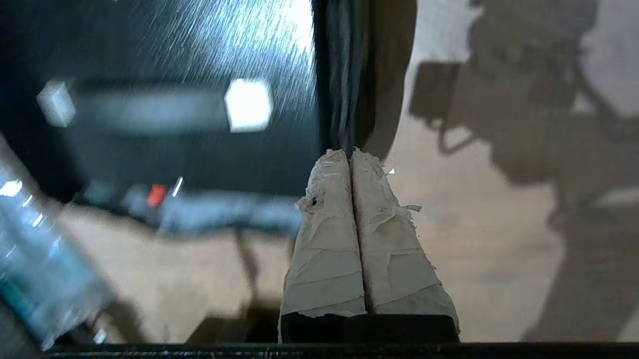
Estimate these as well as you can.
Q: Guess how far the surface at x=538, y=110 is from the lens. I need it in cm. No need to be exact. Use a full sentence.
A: The surface at x=538, y=110 appears at a camera distance of 32 centimeters.
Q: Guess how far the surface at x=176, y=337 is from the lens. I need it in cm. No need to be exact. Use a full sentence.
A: The surface at x=176, y=337 appears at a camera distance of 70 centimeters.
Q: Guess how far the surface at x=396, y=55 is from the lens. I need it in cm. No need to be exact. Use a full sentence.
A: The surface at x=396, y=55 appears at a camera distance of 33 centimeters.
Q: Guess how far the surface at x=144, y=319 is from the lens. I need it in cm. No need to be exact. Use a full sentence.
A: The surface at x=144, y=319 appears at a camera distance of 71 centimeters.
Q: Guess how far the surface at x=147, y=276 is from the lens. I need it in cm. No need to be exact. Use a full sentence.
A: The surface at x=147, y=276 appears at a camera distance of 63 centimeters.
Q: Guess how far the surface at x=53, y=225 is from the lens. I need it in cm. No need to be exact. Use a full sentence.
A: The surface at x=53, y=225 appears at a camera distance of 59 centimeters.
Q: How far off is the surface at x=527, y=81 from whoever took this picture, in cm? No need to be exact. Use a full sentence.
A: The surface at x=527, y=81 has a depth from the camera of 31 centimeters.
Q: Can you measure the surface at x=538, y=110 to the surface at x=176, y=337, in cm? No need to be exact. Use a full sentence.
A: A straight line from the surface at x=538, y=110 to the surface at x=176, y=337 would be 78 centimeters long.
